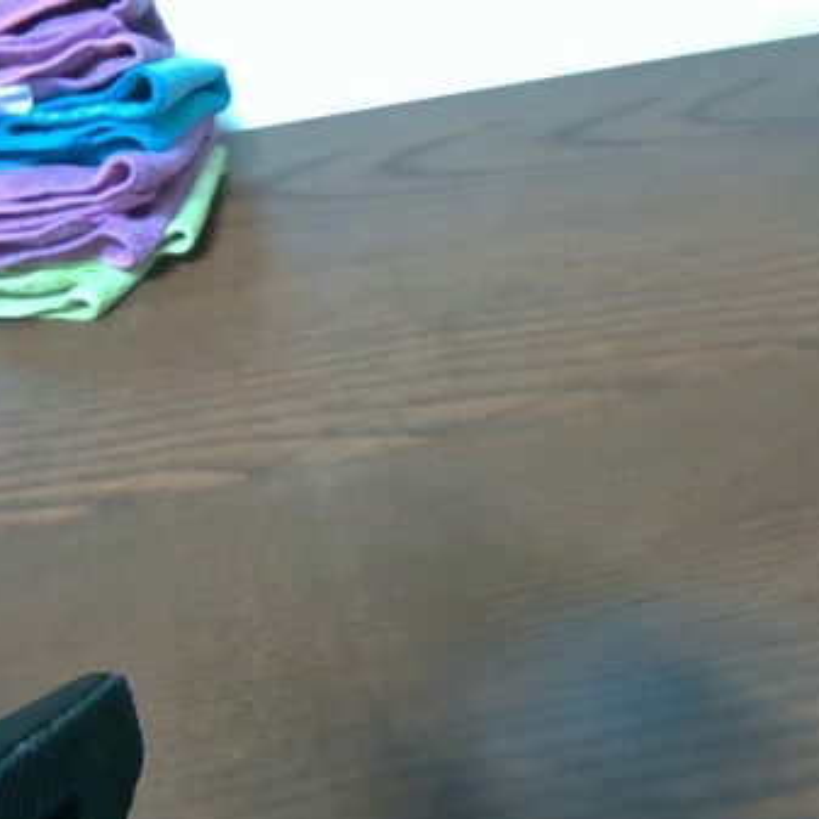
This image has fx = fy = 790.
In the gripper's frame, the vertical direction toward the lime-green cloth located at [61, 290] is down.
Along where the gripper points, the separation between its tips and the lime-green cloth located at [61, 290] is 32 cm.
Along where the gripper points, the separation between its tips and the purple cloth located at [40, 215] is 33 cm.
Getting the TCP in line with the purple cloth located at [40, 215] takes 23 cm left and 0 cm up.
